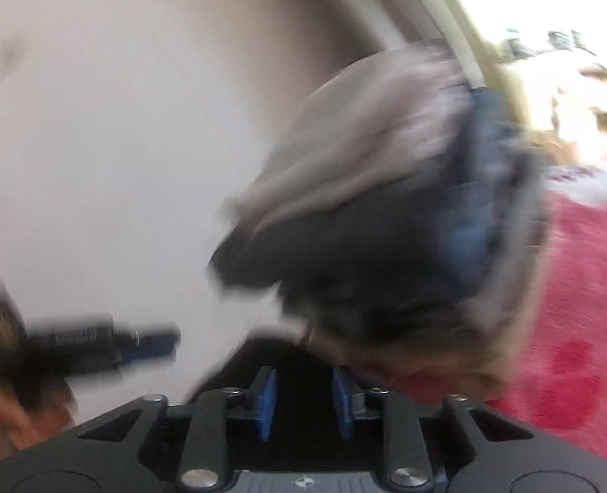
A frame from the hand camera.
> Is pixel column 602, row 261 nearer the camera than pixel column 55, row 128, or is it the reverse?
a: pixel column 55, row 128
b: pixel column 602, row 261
b
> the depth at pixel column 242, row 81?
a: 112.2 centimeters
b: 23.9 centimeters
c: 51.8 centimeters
a
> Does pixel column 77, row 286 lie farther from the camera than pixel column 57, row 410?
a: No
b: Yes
b
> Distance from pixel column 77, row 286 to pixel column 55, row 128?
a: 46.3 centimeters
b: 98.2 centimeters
a
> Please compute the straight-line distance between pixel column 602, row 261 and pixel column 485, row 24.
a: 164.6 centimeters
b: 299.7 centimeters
a
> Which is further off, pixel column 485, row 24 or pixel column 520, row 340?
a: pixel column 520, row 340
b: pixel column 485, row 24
b
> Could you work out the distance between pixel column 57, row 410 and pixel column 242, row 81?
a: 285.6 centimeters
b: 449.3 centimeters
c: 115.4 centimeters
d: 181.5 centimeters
c
